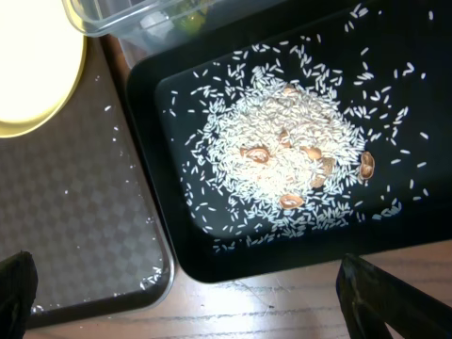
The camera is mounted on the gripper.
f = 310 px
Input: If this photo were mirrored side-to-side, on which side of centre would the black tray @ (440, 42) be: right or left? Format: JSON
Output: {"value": "left"}
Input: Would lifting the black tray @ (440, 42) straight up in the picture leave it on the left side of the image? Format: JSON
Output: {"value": "no"}
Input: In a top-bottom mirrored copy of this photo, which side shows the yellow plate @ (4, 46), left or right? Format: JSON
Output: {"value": "left"}
